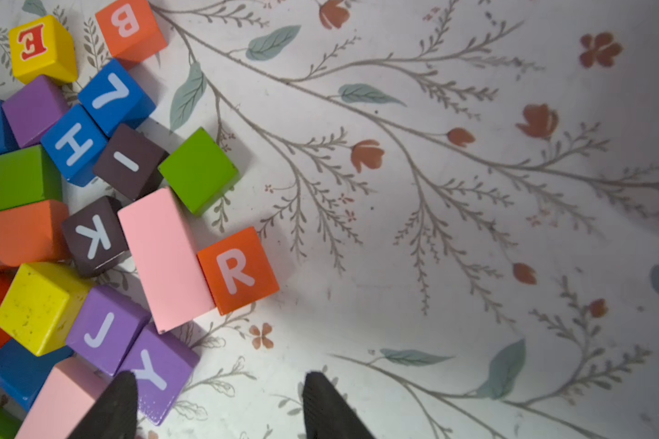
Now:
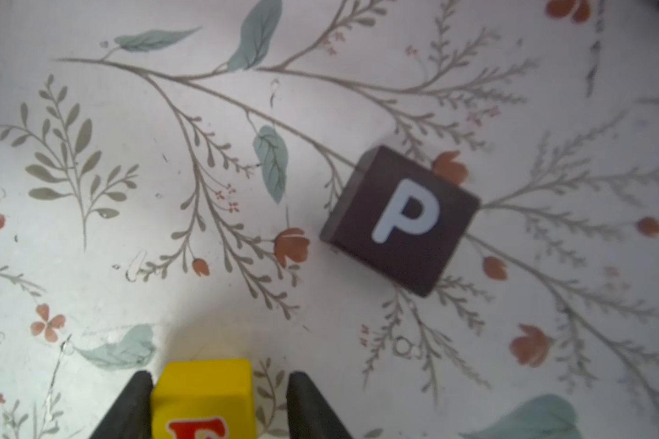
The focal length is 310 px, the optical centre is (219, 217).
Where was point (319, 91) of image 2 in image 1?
[558, 432]
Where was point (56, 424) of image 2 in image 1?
out of view
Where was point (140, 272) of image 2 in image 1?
out of view
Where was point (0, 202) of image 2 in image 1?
out of view
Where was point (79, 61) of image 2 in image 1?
[347, 358]
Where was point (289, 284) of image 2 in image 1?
out of view
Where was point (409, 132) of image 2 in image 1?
out of view
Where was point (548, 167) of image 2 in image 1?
out of view
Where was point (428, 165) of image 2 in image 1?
out of view
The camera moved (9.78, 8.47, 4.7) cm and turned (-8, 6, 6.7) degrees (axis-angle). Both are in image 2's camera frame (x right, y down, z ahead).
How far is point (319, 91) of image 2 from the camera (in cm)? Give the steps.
Match in image 1: (558, 432)
Lens distortion: small, but non-square pixels can throw off triangulation
Estimated depth ≈ 10.1 cm
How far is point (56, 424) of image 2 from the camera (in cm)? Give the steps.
Match in image 1: out of view, so can't triangulate
Estimated depth ≈ 11.0 cm
